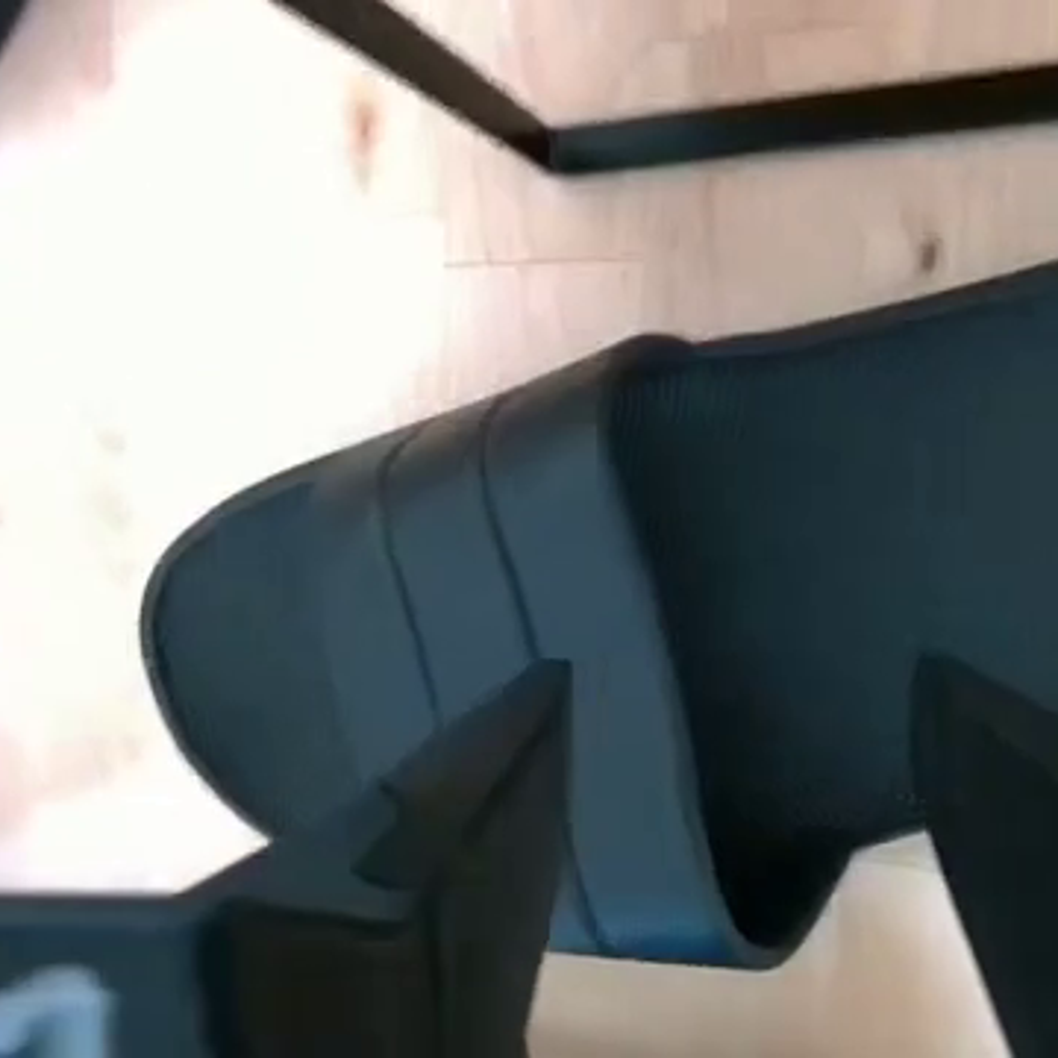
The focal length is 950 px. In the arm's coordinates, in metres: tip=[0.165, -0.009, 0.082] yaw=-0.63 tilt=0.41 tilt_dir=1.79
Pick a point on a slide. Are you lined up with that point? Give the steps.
Slide: pixel (883, 530)
Where the gripper would land: (817, 608)
Offset right in the picture ≈ 0.011 m
Offset up in the picture ≈ 0.014 m
Picture right, in the arm's axes = (cos(yaw), sin(yaw)) = (cos(-0.63), sin(-0.63)) = (0.808, -0.589)
Picture up, in the arm's axes = (-sin(yaw), cos(yaw)) = (0.589, 0.808)
Move = offset right · picture right + offset up · picture up = 0.011 · (0.808, -0.589) + 0.014 · (0.589, 0.808) = (0.017, 0.005) m
Goal = tip + move = (0.165, -0.009) + (0.017, 0.005) = (0.182, -0.004) m
Distance to move = √(0.017² + 0.005²) = 0.018 m
Lined up (within 0.02 m)? 0.018 < 0.02, so yes
